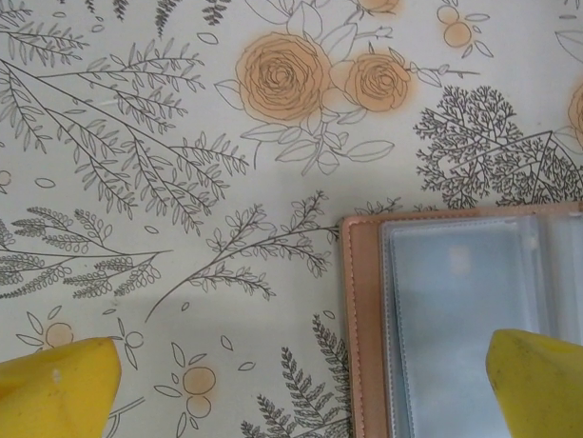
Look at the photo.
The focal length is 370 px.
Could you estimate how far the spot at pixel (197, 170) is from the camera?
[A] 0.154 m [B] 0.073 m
A

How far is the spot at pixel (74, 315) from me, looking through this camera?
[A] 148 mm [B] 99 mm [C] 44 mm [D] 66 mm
A

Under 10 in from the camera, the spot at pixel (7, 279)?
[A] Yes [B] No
A

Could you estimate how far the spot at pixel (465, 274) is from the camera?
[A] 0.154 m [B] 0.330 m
A

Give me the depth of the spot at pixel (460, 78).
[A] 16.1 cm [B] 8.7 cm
A

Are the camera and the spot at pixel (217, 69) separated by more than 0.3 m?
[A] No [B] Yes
A

